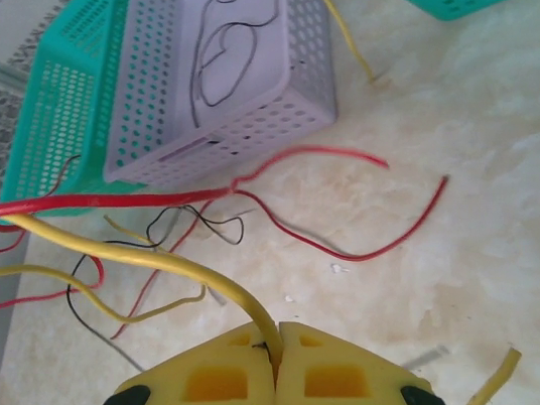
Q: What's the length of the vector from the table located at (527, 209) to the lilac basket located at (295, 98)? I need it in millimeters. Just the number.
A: 170
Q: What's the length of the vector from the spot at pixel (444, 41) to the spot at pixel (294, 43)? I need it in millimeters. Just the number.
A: 115
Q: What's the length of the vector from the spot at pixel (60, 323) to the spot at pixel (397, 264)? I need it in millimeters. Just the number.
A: 511
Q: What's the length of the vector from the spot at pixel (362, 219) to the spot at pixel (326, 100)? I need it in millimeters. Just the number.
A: 105
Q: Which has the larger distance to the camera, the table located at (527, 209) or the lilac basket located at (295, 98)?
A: lilac basket
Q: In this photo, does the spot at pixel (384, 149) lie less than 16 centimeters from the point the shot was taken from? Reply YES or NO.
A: NO
